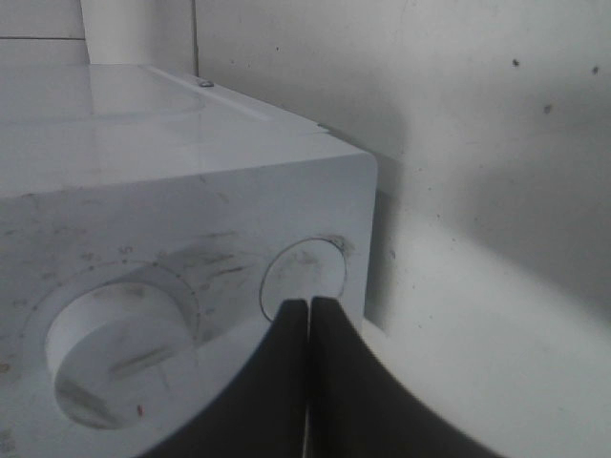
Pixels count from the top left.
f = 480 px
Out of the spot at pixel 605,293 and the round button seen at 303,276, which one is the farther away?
The more distant is the round button seen at 303,276.
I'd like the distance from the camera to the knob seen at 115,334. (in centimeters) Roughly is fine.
Approximately 13cm.
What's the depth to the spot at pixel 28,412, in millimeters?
About 136mm.
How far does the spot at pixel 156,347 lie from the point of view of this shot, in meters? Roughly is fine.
I'd say 0.13m.
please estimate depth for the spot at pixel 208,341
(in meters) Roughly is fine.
That's 0.16m.
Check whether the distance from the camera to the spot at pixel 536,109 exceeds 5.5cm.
Yes.
